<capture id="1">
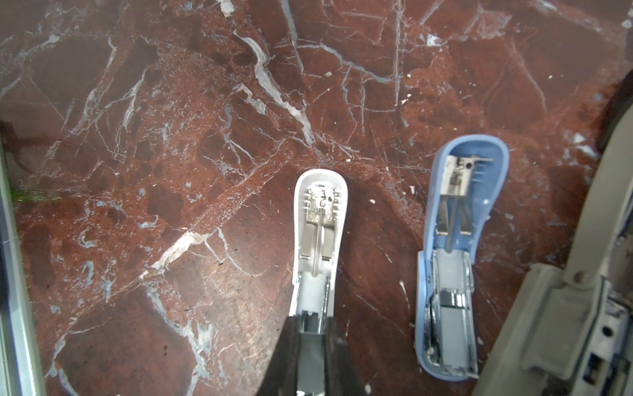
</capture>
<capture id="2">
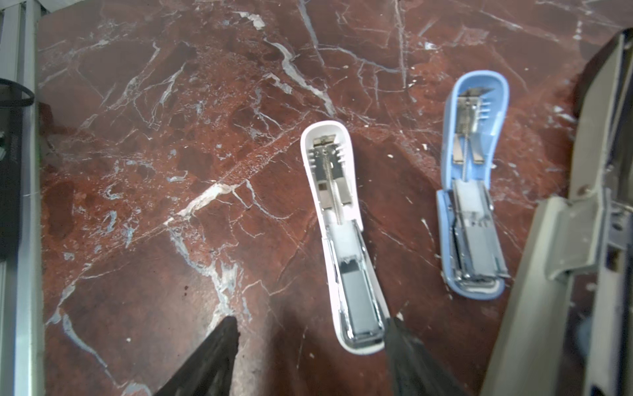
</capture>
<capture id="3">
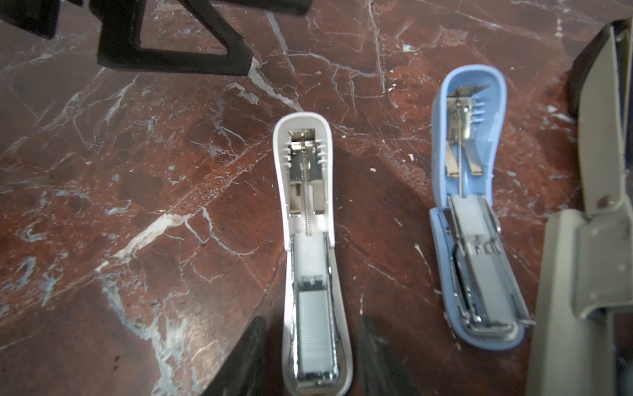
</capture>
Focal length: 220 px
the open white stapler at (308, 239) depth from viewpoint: 10.1 cm
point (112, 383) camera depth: 9.3 cm
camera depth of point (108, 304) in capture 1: 14.6 cm
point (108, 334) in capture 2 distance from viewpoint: 12.3 cm
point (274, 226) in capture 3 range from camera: 12.3 cm
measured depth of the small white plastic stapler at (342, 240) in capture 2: 12.2 cm
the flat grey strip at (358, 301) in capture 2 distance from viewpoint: 11.0 cm
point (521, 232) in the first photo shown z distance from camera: 13.2 cm
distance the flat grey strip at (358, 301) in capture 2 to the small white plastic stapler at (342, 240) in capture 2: 2.9 cm
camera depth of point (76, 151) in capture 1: 18.1 cm
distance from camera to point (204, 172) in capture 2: 16.6 cm
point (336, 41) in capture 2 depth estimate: 22.3 cm
